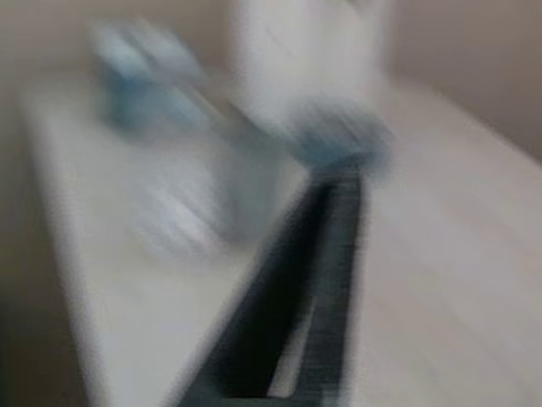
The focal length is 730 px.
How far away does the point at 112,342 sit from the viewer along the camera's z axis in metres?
0.660

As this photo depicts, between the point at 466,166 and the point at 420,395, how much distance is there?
0.513 m

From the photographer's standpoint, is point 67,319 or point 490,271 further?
point 67,319

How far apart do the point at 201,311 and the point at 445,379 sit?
231 millimetres

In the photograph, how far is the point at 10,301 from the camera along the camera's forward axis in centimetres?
144.2

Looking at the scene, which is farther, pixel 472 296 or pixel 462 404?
pixel 472 296

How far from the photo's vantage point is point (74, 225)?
32.33 inches

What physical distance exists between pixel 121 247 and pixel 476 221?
1.354 feet

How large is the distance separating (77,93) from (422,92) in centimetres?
57.4

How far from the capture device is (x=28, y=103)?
127.0 centimetres

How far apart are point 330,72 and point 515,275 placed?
1.331ft

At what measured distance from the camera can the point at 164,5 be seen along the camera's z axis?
1.253 m

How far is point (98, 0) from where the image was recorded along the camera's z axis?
1222 mm

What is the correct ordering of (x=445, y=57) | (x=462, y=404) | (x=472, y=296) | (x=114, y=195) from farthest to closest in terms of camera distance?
(x=445, y=57) > (x=114, y=195) > (x=472, y=296) > (x=462, y=404)

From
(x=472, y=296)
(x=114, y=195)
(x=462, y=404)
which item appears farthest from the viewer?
(x=114, y=195)

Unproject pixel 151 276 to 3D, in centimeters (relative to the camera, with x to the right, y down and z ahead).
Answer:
(-10.9, 7.0, 74.8)

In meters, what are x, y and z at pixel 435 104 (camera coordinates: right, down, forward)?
(0.292, -0.177, 1.277)

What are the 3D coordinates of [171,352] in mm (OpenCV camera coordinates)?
(-79, 125, 649)

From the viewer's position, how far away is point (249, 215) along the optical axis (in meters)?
0.790

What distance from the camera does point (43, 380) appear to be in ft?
5.084

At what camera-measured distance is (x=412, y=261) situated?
0.798 metres

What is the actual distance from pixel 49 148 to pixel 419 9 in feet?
2.353

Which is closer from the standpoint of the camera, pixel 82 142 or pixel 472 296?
pixel 472 296
